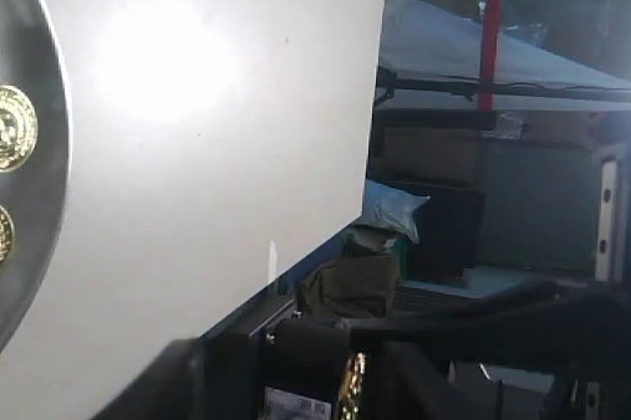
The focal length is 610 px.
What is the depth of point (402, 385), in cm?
10.0
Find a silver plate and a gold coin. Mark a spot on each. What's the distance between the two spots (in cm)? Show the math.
Silver plate: pixel (19, 57), depth ≈ 23.8 cm
Gold coin: pixel (3, 119), depth ≈ 23.3 cm
Gap across the image ≈ 2.5 cm
Depth gap = 23.8 - 23.3 = 0.5 cm
Straight-line distance = √(gap across the image² + depth gap²) = √(2.5² + 0.5²) = 2.5 cm
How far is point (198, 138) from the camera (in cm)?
39.8
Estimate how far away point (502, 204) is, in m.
3.483
